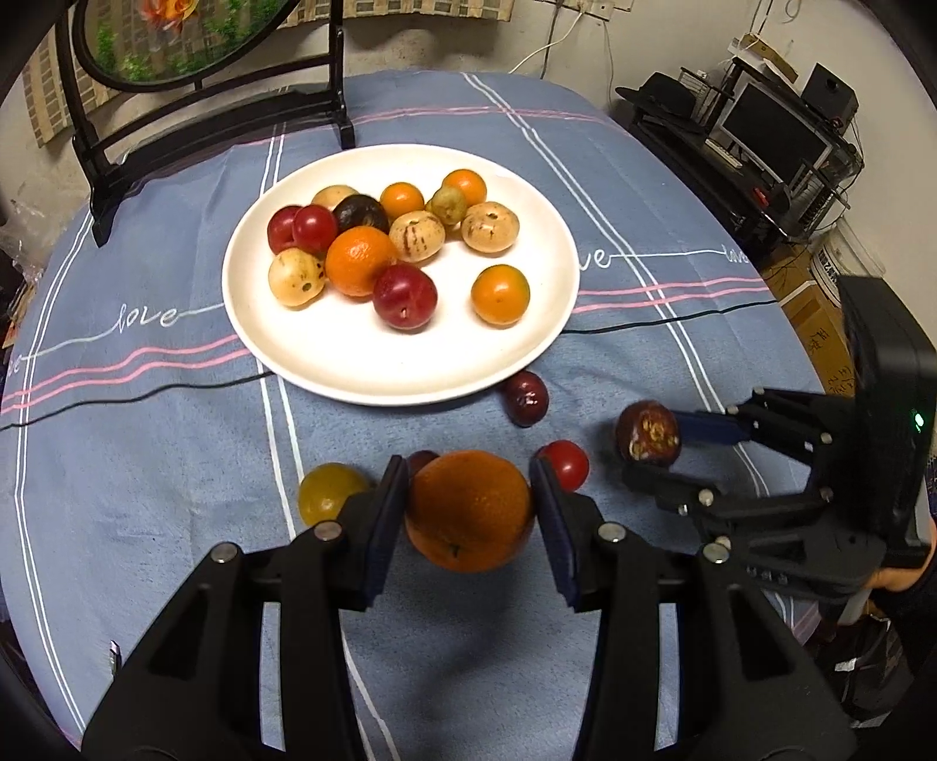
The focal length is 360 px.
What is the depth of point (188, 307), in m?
0.215
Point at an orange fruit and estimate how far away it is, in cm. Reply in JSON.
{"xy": [469, 511], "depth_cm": 10.0}
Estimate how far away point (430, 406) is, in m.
0.212
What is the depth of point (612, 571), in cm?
6.6
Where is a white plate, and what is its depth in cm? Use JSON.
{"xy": [333, 347], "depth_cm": 21.2}
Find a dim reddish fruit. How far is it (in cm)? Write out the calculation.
Position in the image: (525, 394)
Edge pixels: (512, 376), (538, 421)
Apparent size = √((538 - 512)² + (421 - 376)²) = 52 px
Physical size ≈ 2.9 cm
Distance = focal length · physical size / apparent size = 360 · 2.9 / 52 = 20.1 cm
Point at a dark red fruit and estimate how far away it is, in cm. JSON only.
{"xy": [645, 432], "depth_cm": 16.5}
